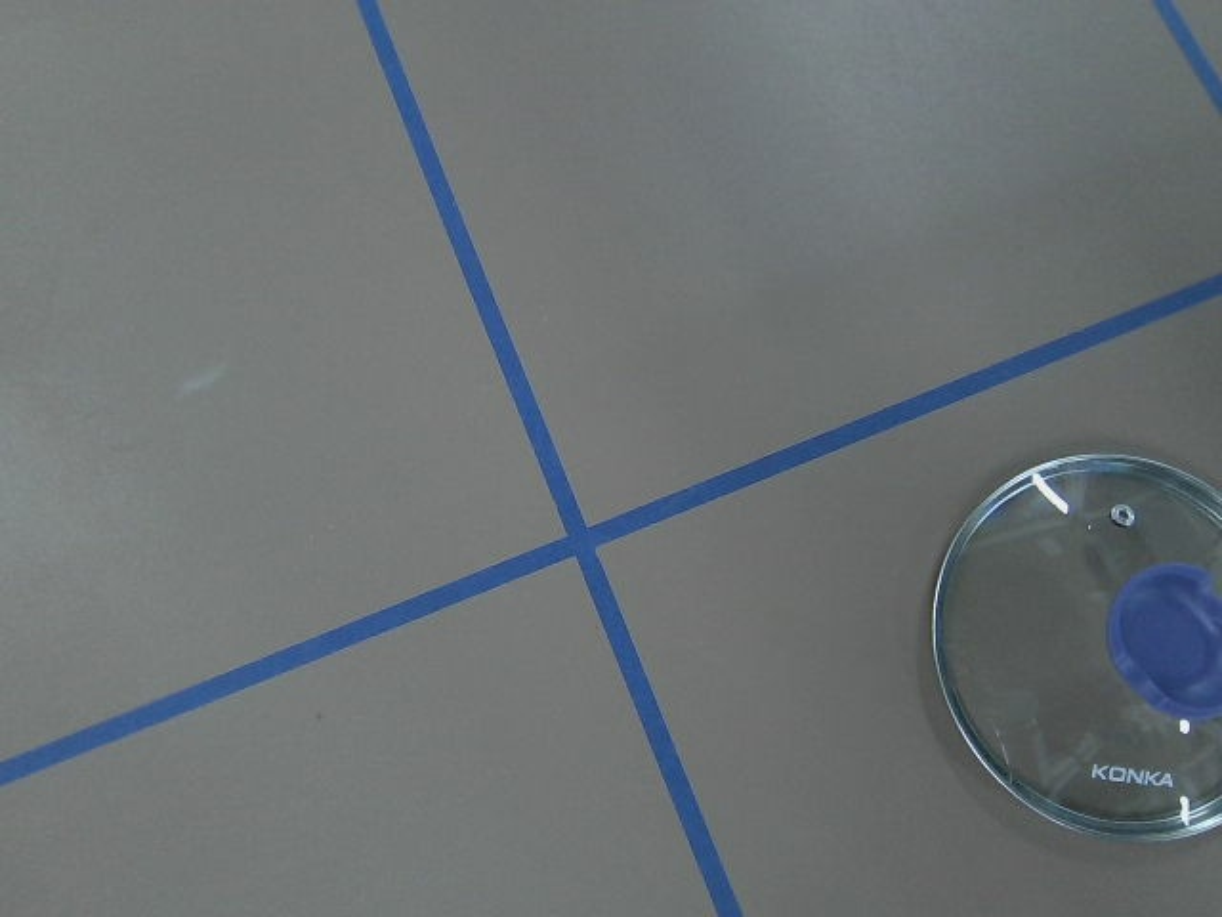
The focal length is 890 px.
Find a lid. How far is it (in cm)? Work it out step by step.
Pixel: (1075, 606)
Endpoints: (1077, 457), (1077, 828)
Size in the image = 828 − 457 = 371 px
Real size ≈ 17.0 cm
Depth = focal length × real size ÷ size in the image = 890 × 17.0 ÷ 371 = 40.8 cm
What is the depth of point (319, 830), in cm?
39.5
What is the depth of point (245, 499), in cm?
42.4
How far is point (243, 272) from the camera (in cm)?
44.7
